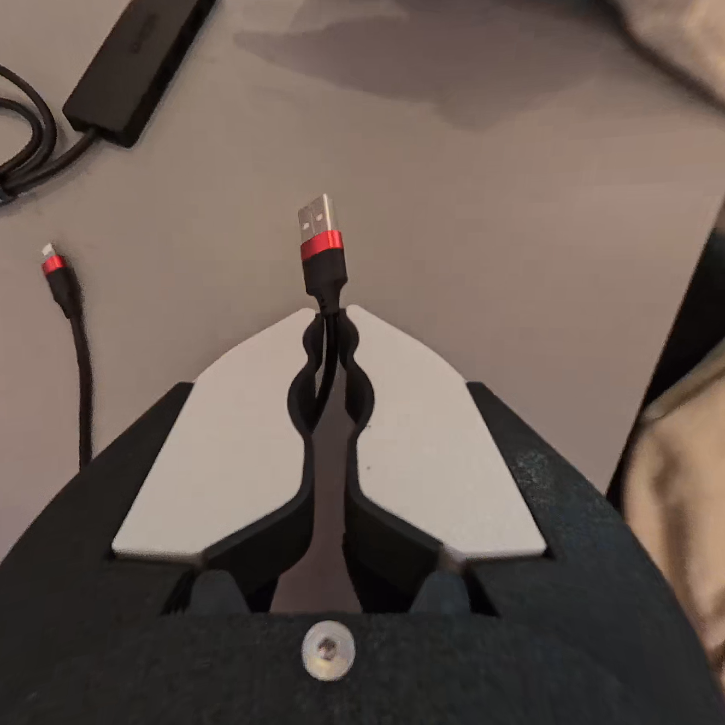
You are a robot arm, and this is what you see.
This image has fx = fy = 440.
> what is distance between pixel column 649, row 564 and pixel column 396, row 183
[cm]
18.1
> Range to the table near column 435, row 183, in cm?
20.6
> Give me the range from the camera to the red-collared USB plug near column 320, row 237. [cm]
12.4
> So how far away from us is pixel column 396, row 183 in this picture, in cm?
20.5
